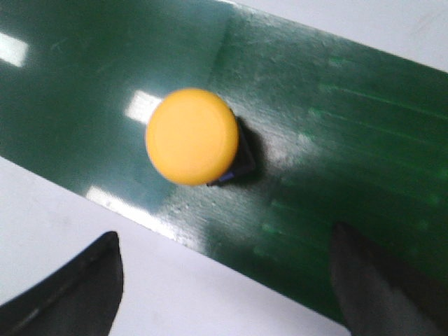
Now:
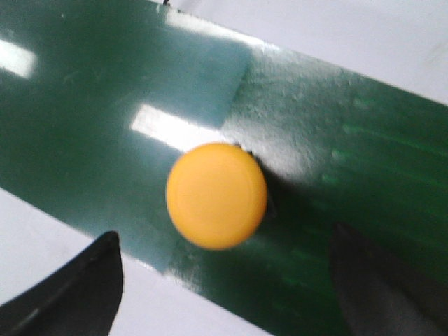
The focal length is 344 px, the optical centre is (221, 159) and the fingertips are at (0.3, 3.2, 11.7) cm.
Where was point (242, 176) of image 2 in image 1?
[215, 118]
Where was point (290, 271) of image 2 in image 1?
[270, 221]
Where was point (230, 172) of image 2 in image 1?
[204, 115]
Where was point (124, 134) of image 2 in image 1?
[111, 98]
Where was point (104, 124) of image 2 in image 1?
[91, 89]
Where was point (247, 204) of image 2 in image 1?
[219, 143]
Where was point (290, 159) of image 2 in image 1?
[268, 118]
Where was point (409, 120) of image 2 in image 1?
[381, 76]
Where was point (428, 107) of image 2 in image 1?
[399, 63]
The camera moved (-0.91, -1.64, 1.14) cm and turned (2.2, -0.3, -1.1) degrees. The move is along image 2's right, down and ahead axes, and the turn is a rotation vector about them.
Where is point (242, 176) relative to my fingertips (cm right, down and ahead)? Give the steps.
In image 1: (215, 118)
Lens distortion: small
Without the rotation = (215, 118) rotated by (-2.2, 0.3, 1.1) degrees = (217, 131)
Disparity in y = 131 - 176 = -45 px
Pixels from centre = 131 - 159 = -28 px
Depth = (focal length * move down - pixels from centre * move ahead) / disparity = (344 * (-1.64) - (-28) * 1.14) / (-45) = (-564.16 - (-31.92)) / (-45) = -532.24 / (-45) = 11.8 cm
Right of the camera = (x - centre x) * depth / focal length = (242 - 221) * 11.8 / 344 = 0.7 cm
Down from the camera = (y - centre y) * depth / focal length = (176 - 159) * 11.8 / 344 = 0.6 cm
Offset = (right, down, depth) - fingertips = (0.7, 0.6, 11.8) - (0.3, 3.2, 11.7) = (0.4, -2.6, 0.1) cm
Would closing now pinch that exact spot? no
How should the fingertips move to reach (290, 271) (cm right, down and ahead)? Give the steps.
In image 1: (270, 221)
Lens distortion: small
Without the rotation = (270, 221) rotated by (-2.2, 0.3, 1.1) degrees = (271, 236)
Disparity in y = 236 - 271 = -35 px
Pixels from centre = 236 - 159 = 77 px
Depth = (focal length * move down - pixels from centre * move ahead) / disparity = (344 * (-1.64) - 77 * 1.14) / (-35) = (-564.16 - 87.78) / (-35) = -651.94 / (-35) = 18.6 cm
Right of the camera = (x - centre x) * depth / focal length = (290 - 221) * 18.6 / 344 = 3.7 cm
Down from the camera = (y - centre y) * depth / focal length = (271 - 159) * 18.6 / 344 = 6.1 cm
Offset = (right, down, depth) - fingertips = (3.7, 6.1, 18.6) - (0.3, 3.2, 11.7) = (3.4, 2.9, 6.9) cm
Would closing now pinch that exact spot? no
